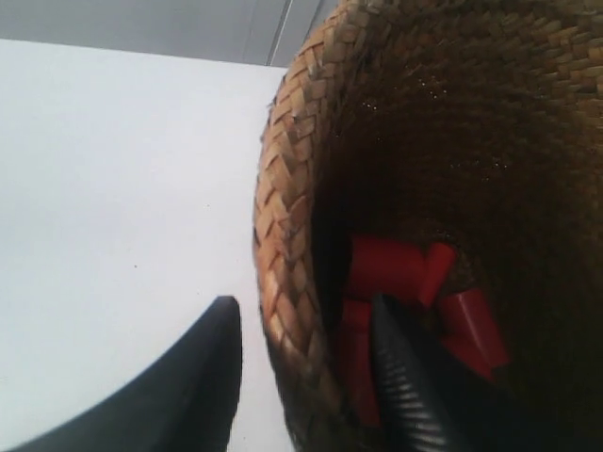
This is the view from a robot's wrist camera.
Would the gripper have to move left or right to meet the basket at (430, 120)?
Answer:
I'm going with right.
How far away does the basket sit from the point where this was shot?
Answer:
Close to 258 mm.
